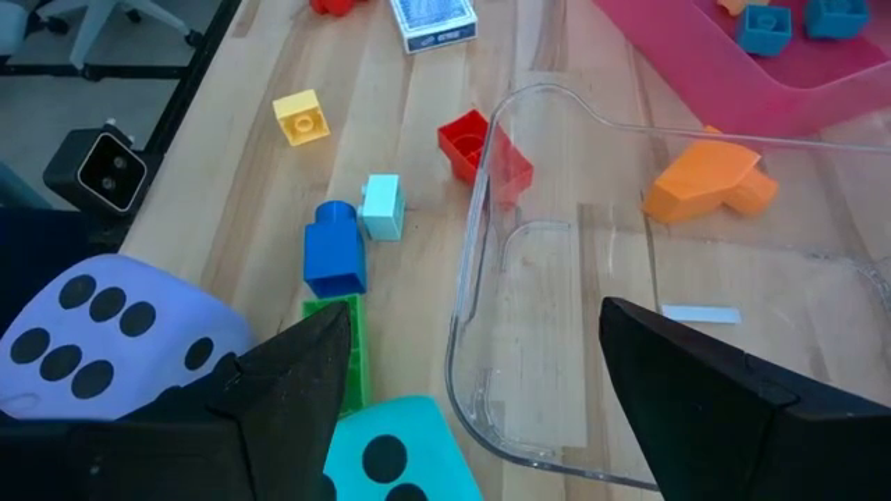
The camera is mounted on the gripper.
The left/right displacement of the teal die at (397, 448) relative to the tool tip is 28 mm to the left.
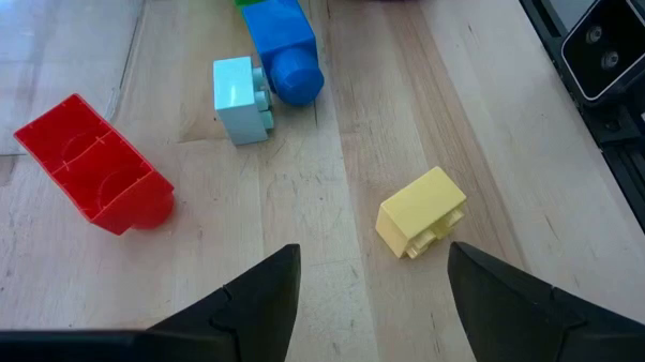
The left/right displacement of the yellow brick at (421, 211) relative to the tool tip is 21 mm to the right.
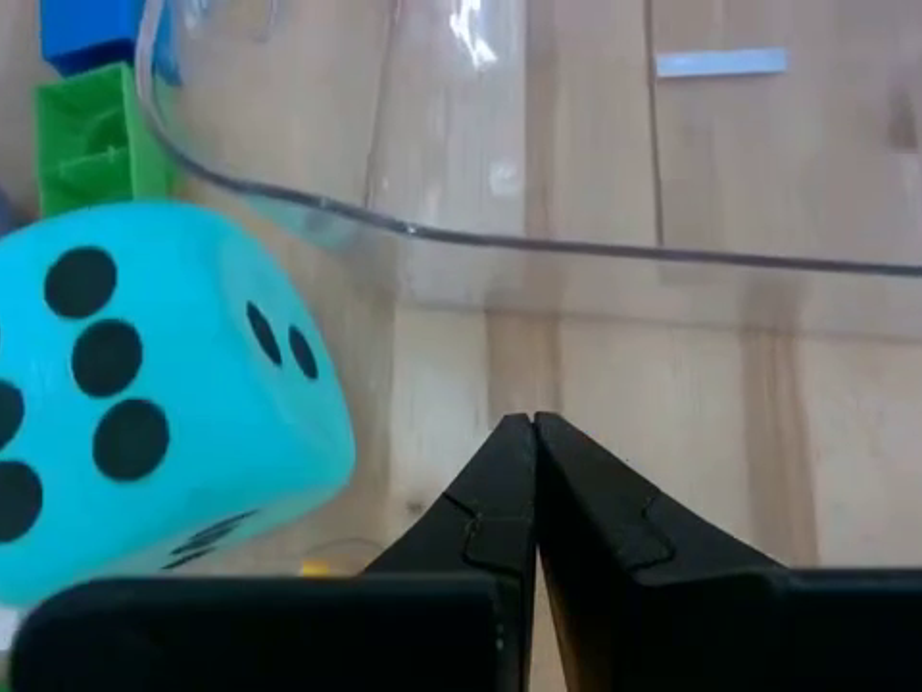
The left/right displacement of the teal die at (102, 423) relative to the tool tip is 90 mm to the left.
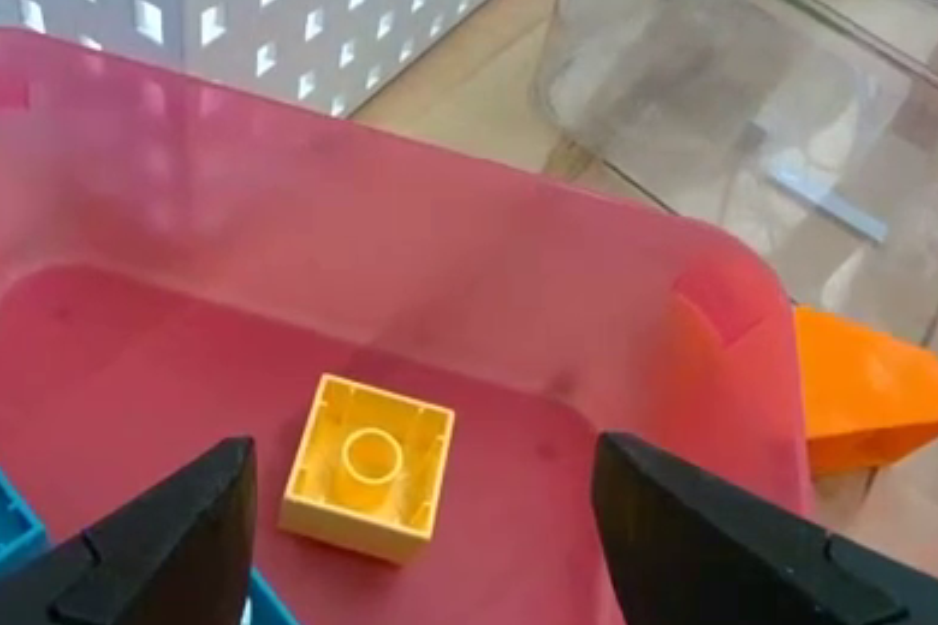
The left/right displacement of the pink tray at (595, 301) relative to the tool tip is 46 mm to the right.
